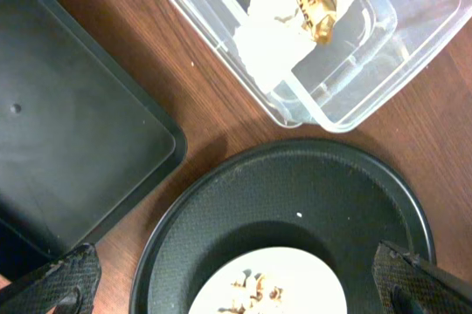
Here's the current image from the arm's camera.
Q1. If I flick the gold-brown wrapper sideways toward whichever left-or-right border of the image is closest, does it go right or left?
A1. right

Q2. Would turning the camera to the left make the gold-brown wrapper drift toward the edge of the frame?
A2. yes

